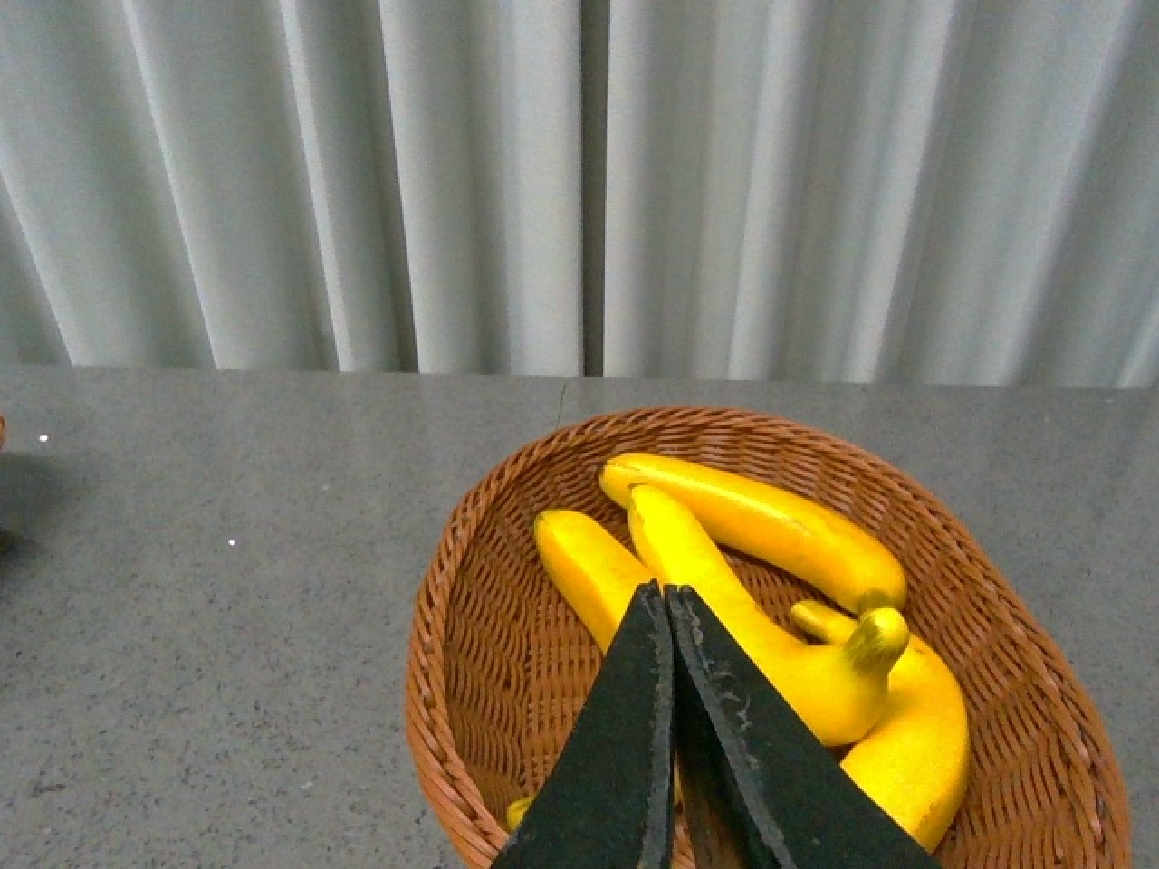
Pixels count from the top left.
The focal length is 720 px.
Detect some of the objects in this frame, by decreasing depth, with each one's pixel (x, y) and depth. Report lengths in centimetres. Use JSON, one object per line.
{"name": "white curtain", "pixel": [853, 190], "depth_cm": 59.5}
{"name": "yellow banana", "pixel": [823, 547], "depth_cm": 36.8}
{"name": "yellow banana", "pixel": [589, 567], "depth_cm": 34.3}
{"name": "brown wicker basket", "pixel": [500, 668], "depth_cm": 32.1}
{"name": "yellow banana", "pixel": [839, 692], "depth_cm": 25.5}
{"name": "yellow banana", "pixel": [913, 763], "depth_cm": 25.3}

